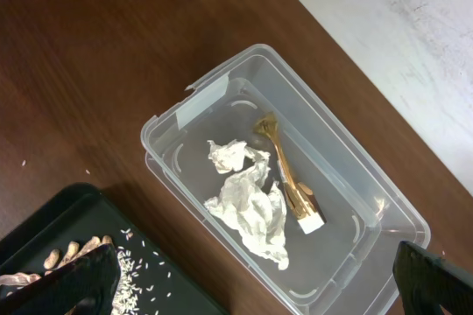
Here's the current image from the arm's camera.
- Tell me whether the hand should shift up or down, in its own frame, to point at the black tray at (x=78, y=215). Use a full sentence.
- For pointing at the black tray at (x=78, y=215), the required vertical shift in the gripper's frame is down.
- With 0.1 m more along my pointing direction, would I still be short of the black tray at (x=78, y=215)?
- yes
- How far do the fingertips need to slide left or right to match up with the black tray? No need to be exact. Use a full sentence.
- Centering the tool tip on the black tray calls for a sideways translation of 0.21 m left.
